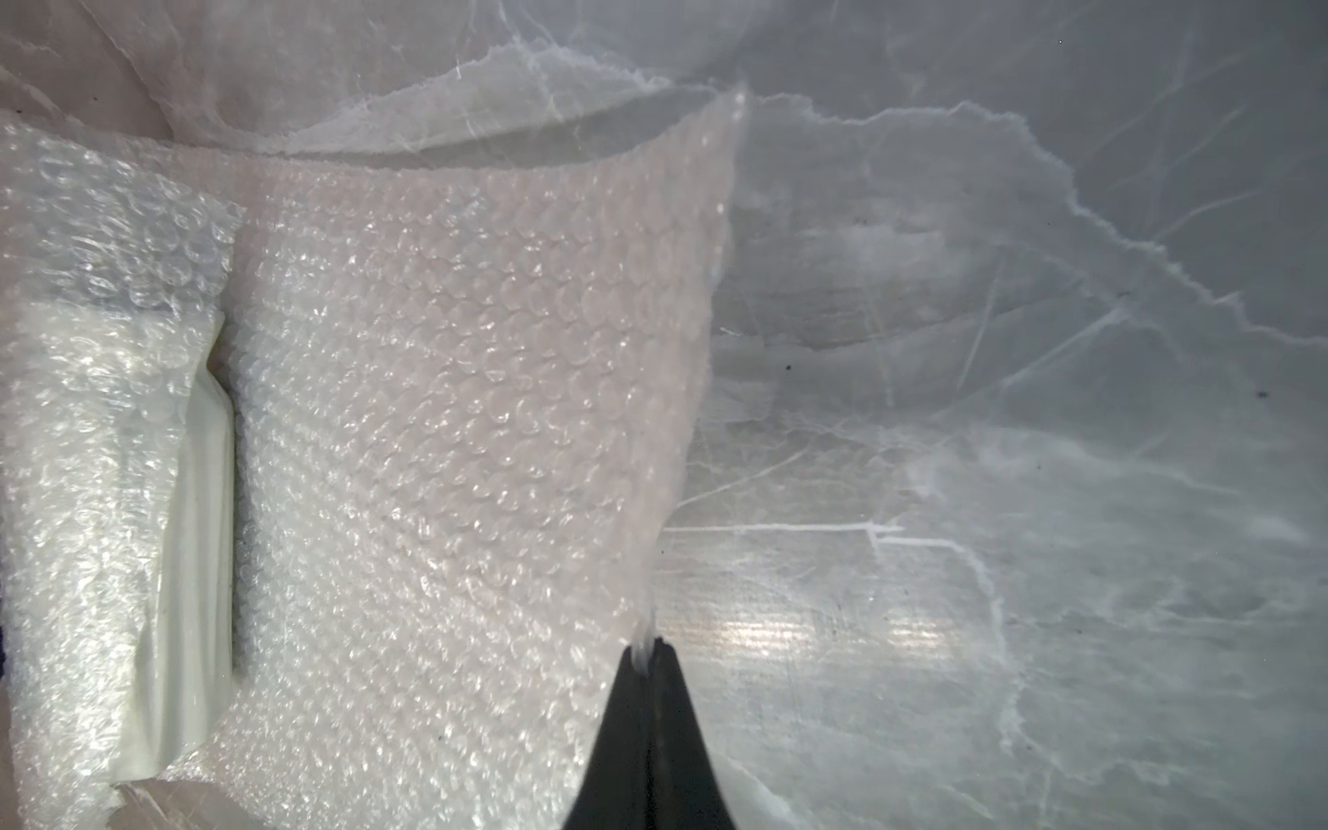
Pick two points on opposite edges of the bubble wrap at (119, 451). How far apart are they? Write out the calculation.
Physical span ≈ 22.6 cm
Edge pixels: (119, 161), (119, 741)
Apparent span = 741 - 161 = 580 px
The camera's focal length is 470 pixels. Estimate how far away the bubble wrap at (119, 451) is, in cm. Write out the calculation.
Distance from the camera = focal length · physical span / apparent span = 470 · 22.6 / 580 = 18.3 cm
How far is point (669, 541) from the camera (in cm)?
15.7
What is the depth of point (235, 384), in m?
0.20
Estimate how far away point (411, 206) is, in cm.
16.6
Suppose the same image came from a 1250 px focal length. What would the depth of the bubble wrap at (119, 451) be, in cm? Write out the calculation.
Distance from the camera = focal length · physical span / apparent span = 1250 · 22.6 / 580 = 48.7 cm
